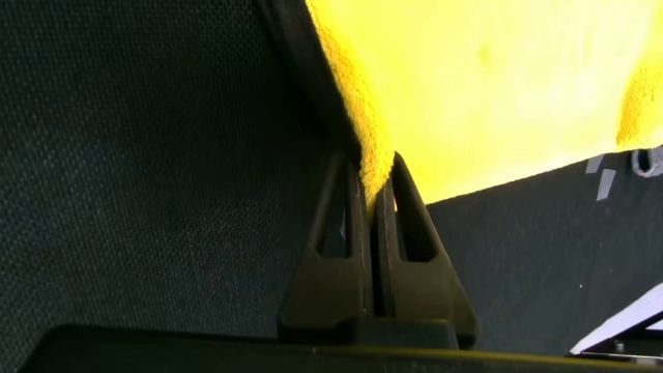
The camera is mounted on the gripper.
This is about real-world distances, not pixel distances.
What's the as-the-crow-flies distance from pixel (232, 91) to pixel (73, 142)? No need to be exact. 5 centimetres
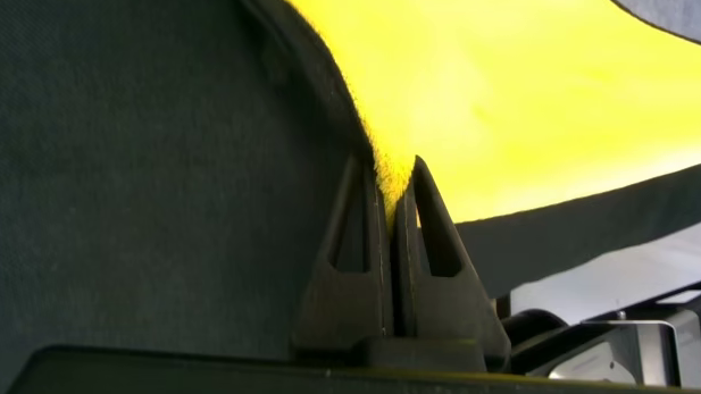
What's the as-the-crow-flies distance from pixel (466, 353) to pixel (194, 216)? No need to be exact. 18 centimetres
